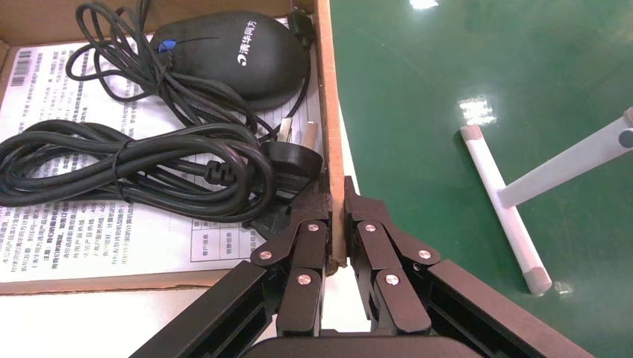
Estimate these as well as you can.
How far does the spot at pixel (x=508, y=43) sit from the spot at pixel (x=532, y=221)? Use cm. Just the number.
54.8
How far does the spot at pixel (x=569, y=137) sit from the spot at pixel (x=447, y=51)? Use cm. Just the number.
41.5
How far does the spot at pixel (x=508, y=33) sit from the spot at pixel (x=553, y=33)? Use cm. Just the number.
14.7
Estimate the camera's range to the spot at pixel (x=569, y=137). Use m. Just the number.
0.891
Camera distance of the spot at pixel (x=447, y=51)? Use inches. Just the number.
37.5
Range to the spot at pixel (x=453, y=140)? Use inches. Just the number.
34.1
